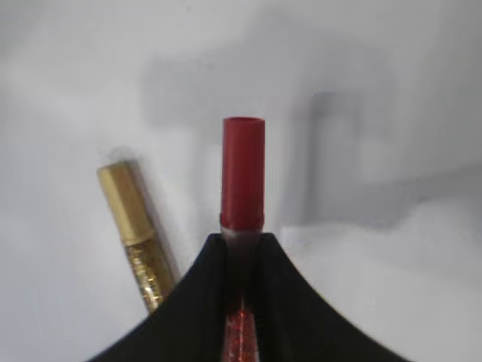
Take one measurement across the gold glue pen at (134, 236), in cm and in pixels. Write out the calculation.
Real span ~ 1.4 cm
Edge pixels: (122, 241), (154, 229)
Span in the image = sqrt((154 - 122)**2 + (241 - 229)**2) = 34 px
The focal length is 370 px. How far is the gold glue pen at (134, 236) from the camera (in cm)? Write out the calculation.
Distance = focal length * real span / span in the image = 370 * 1.4 / 34 = 15.2 cm
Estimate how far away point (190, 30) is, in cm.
13.3
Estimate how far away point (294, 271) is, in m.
0.093
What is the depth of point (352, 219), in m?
0.136
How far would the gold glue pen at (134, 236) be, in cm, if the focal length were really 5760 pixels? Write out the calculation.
Distance = focal length * real span / span in the image = 5760 * 1.4 / 34 = 237.2 cm
